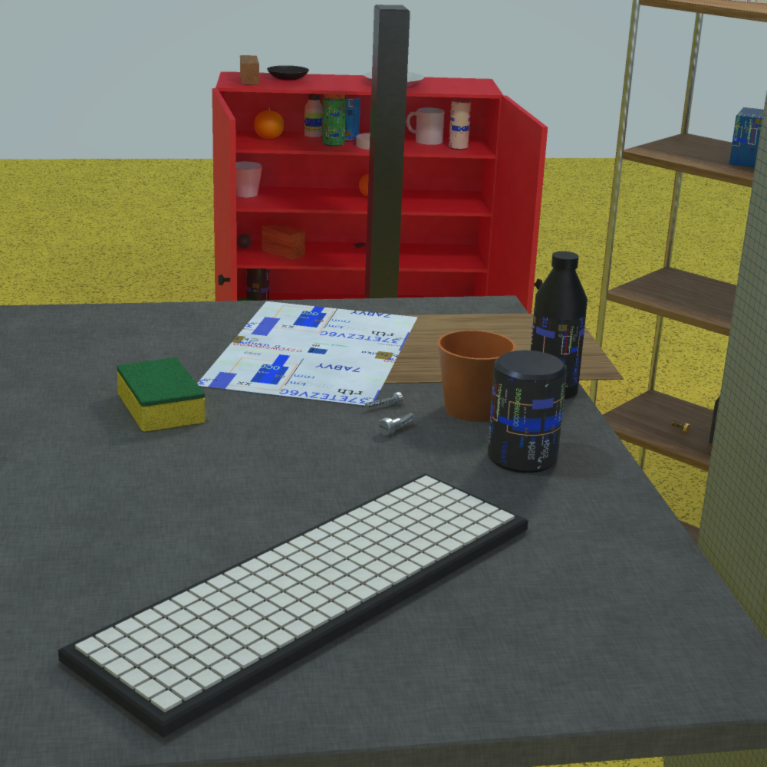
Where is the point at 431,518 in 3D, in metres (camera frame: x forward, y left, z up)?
(1.222, -0.045, -0.126)

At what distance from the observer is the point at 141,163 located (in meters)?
5.897

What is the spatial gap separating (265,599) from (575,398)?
22.40 inches

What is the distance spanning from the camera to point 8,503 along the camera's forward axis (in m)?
1.253

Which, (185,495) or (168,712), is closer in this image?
(168,712)

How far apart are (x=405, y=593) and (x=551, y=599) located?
12.8cm

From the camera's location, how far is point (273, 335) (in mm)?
1673

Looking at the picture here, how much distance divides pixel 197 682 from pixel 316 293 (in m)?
2.957

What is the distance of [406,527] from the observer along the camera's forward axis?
1.208 metres

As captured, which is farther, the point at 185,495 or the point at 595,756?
the point at 185,495

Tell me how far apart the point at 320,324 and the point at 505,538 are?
58.0 cm

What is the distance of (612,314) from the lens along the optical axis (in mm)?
4320

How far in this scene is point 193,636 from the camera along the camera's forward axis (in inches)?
40.94

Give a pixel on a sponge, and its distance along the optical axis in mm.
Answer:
[160, 394], 1409 mm

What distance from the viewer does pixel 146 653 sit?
1013 millimetres

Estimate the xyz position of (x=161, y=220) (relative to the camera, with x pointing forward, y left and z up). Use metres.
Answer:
(5.107, 0.867, 0.636)

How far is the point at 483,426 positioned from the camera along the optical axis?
1.450m

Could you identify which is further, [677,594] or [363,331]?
[363,331]
